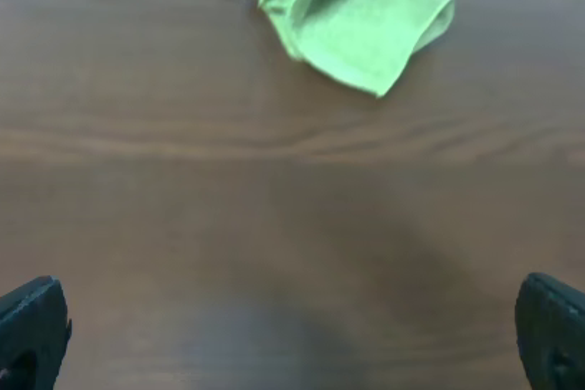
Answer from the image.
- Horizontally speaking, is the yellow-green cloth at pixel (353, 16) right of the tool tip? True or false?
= true
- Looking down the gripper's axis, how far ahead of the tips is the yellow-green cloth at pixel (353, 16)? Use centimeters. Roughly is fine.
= 36
